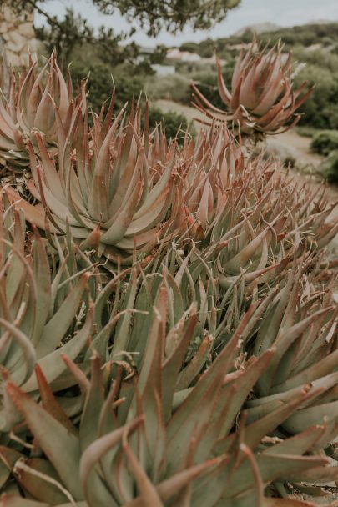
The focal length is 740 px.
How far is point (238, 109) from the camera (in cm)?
319.1
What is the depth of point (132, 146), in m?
2.293
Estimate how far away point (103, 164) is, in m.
2.240
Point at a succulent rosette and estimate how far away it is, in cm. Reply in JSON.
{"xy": [257, 92], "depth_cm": 325.2}
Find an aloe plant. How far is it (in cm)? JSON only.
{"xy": [106, 187], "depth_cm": 225.7}
